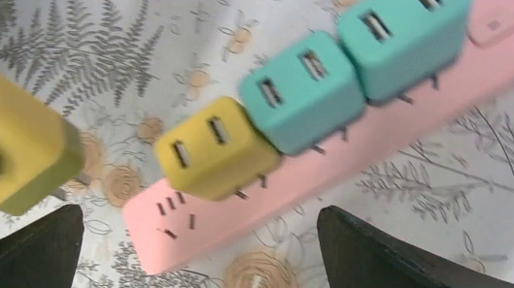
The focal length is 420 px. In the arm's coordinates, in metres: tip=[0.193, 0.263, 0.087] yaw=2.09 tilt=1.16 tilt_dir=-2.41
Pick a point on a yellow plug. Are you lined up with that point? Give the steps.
Yellow plug: pixel (27, 135)
Spot straight below the gripper: (255, 228)
Error right in the picture ≈ -0.048 m
Error up in the picture ≈ 0.027 m
Picture right, in the arm's axes = (cos(yaw), sin(yaw)) = (cos(2.09), sin(2.09)) = (-0.496, 0.868)
Picture up, in the arm's axes = (-sin(yaw), cos(yaw)) = (-0.868, -0.496)
Move = error right × picture right + error up × picture up = -0.048 × (-0.496, 0.868) + 0.027 × (-0.868, -0.496) = (0.000, -0.055) m
New position = tip + move = (0.193, 0.263) + (0.000, -0.055) = (0.193, 0.208) m
Length of the move = √(0.000² + (-0.055)²) = 0.055 m
Lined up (within 0.02 m)? 0.055 ≥ 0.02, so no
